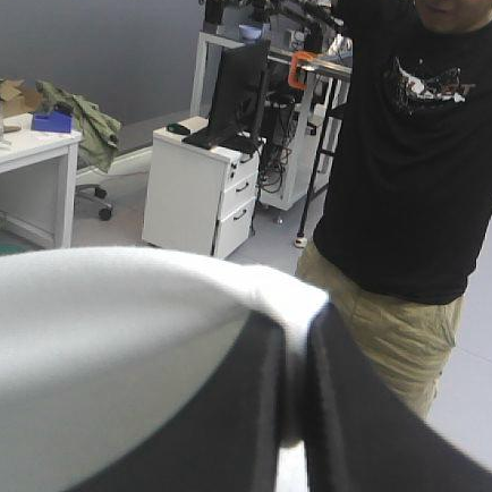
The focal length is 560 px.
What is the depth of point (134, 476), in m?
0.061
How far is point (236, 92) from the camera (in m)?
2.473
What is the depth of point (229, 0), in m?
3.116
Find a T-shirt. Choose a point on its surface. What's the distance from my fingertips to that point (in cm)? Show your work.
Where the fingertips would meet: pixel (294, 340), depth ≈ 12.2 cm
T-shirt: pixel (441, 105), depth ≈ 92.6 cm
Forward = object depth - fingertip depth = 92.6 - 12.2 = 80.4 cm
Right of the fingertips ≈ 25.2 cm
Down from the fingertips ≈ -17.6 cm
Straight-line distance = sqrt(forward^2 + right^2 + down^2) = sqrt(80.4^2 + 25.2^2 + (-17.6)^2) = 86.1 cm
